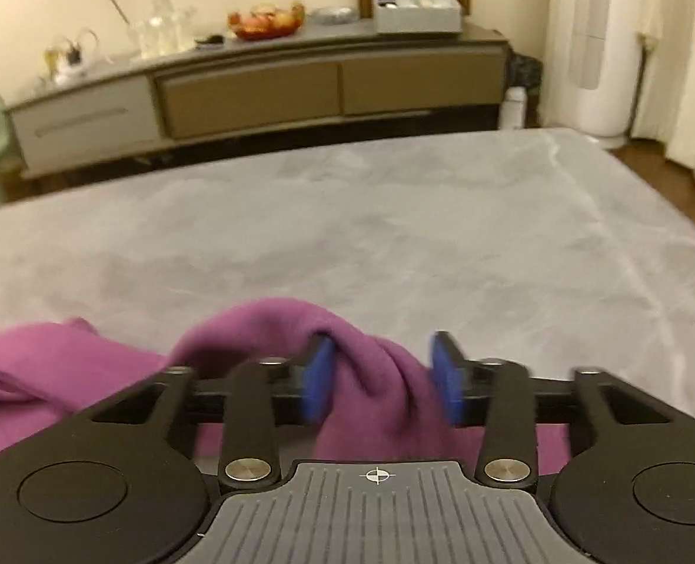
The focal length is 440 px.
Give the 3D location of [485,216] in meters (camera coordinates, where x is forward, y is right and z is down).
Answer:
(0.423, 0.139, -0.065)

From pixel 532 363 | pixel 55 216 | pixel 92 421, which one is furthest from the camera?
pixel 55 216

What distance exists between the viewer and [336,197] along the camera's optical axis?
461 millimetres

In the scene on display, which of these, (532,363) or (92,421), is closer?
(92,421)

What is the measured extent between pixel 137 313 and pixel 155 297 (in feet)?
0.072

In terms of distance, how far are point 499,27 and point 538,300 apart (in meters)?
1.692

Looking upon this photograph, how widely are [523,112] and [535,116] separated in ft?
0.501

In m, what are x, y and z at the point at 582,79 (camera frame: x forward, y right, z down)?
(1.389, 0.898, -0.774)

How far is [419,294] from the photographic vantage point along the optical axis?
1.145 ft

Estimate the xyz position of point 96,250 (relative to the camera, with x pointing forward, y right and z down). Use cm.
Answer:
(41.5, -26.8, -2.9)

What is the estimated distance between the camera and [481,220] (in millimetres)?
419

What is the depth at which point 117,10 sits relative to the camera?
1.244m

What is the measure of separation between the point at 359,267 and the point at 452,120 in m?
1.295

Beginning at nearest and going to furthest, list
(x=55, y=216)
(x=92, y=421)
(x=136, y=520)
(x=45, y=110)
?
(x=136, y=520) < (x=92, y=421) < (x=55, y=216) < (x=45, y=110)

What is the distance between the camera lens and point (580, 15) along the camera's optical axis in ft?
4.045

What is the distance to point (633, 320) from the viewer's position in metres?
0.307

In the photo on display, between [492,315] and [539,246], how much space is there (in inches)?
4.22

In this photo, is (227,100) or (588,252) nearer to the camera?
(588,252)

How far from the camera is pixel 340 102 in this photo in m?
1.296

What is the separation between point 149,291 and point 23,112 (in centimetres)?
132.3

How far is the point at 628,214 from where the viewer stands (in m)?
0.417

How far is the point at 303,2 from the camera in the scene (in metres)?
1.384

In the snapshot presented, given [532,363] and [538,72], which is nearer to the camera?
[532,363]
